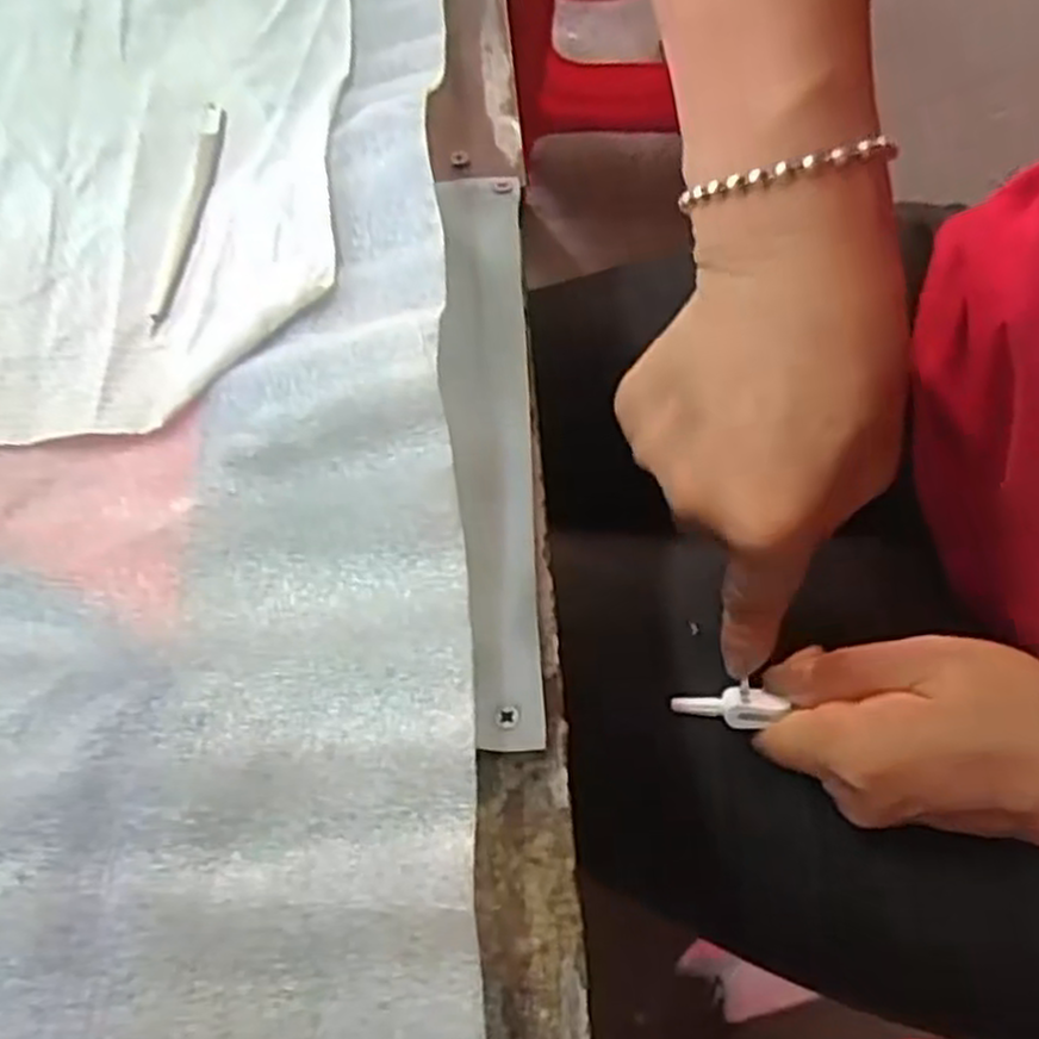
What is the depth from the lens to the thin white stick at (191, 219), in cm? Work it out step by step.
Edges: (220, 107), (156, 332)
True size across the line of sight ≈ 8.2 cm
Size in pixels = √((220 - 156)² + (332 - 107)²) = 234 px
Focal length ≈ 910 px
Depth = focal length × true size / size in pixels = 910 × 8.2 / 234 = 31.9 cm
